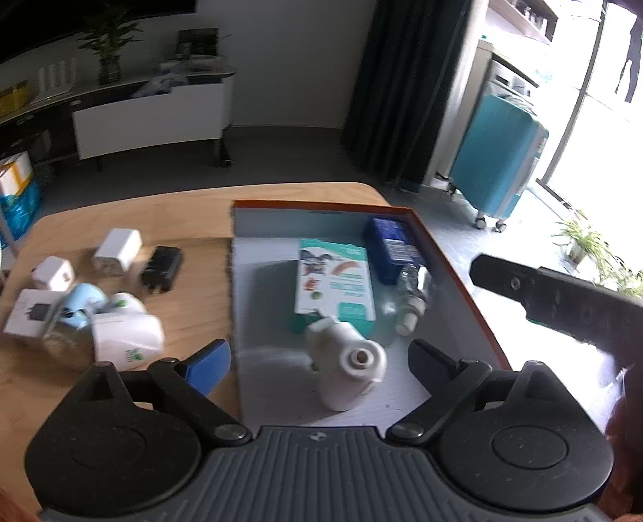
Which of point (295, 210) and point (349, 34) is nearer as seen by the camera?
point (295, 210)

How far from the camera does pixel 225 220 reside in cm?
35.7

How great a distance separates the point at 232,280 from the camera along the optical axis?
0.948 feet

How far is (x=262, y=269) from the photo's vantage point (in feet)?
1.004

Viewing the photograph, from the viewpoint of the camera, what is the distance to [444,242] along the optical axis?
3.594 ft

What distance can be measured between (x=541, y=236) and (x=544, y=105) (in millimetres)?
931

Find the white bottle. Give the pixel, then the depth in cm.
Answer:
[348, 368], 17.9 cm

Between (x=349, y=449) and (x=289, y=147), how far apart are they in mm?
1532

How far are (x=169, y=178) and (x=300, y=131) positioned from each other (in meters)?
0.786

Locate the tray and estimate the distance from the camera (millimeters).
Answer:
[446,301], 287 millimeters

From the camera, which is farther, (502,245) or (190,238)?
(502,245)

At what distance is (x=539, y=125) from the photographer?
0.860 meters

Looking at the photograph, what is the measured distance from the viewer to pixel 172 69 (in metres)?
0.850

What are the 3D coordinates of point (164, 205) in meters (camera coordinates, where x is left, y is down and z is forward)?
(0.211, -0.094, 0.360)

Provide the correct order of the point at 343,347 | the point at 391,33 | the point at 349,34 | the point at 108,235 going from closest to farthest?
1. the point at 343,347
2. the point at 108,235
3. the point at 391,33
4. the point at 349,34

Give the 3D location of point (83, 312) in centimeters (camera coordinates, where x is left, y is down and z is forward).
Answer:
(19.4, 3.1, 18.7)

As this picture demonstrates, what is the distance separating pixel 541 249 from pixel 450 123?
2.705 feet

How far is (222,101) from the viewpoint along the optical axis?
0.899 metres

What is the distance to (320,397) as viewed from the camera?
0.214m
